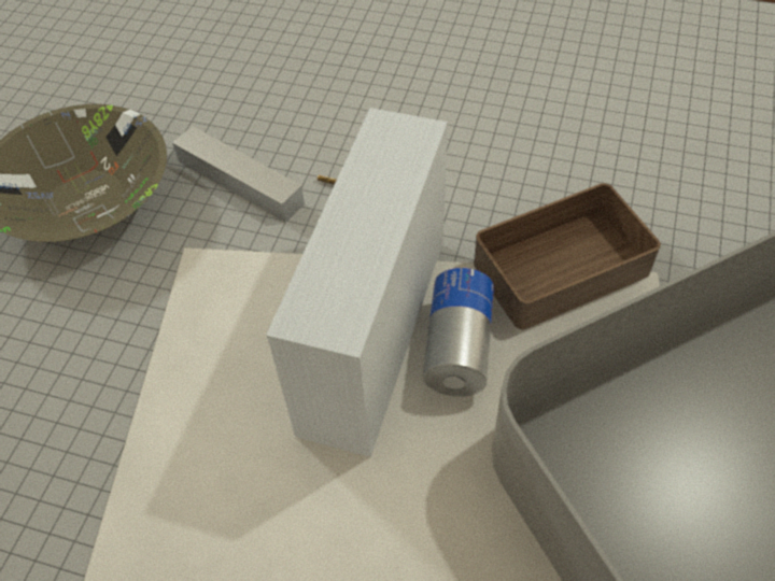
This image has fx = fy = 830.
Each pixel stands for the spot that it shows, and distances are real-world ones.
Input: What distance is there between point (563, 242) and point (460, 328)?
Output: 4.3 inches
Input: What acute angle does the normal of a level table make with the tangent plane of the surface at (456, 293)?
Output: 80 degrees
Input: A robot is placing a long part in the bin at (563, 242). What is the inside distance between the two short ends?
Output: 3.4 inches
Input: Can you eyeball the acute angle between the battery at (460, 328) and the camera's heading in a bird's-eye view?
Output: 10 degrees
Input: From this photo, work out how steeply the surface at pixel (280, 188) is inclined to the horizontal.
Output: 0 degrees
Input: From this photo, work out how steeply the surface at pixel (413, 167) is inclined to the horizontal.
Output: 0 degrees
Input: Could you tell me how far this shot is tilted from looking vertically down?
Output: 36 degrees
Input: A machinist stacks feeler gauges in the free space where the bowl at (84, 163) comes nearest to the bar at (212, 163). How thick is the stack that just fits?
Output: 0.5 inches
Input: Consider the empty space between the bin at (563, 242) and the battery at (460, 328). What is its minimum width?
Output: 0.2 inches
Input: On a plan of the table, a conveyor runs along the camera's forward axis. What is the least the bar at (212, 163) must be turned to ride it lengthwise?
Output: 51 degrees
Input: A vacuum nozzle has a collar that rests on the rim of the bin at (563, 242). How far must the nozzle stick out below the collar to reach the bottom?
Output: 0.9 inches
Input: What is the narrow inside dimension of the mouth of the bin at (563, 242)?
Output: 2.1 inches
